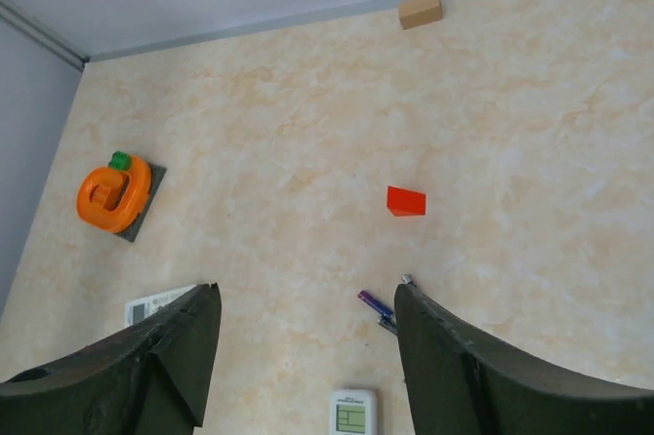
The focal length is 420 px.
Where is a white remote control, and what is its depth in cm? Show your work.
Location: (353, 424)
Endpoints: (330, 426), (377, 426)
Span in the image = 377 - 330 = 47 px
Actual span ≈ 4.9 cm
Distance from the camera = focal length * actual span / span in the image = 420 * 4.9 / 47 = 43.8 cm
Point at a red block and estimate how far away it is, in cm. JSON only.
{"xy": [405, 201], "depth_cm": 46.9}
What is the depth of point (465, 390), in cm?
8.0
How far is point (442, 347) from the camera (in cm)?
9.3
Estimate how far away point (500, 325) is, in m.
0.41
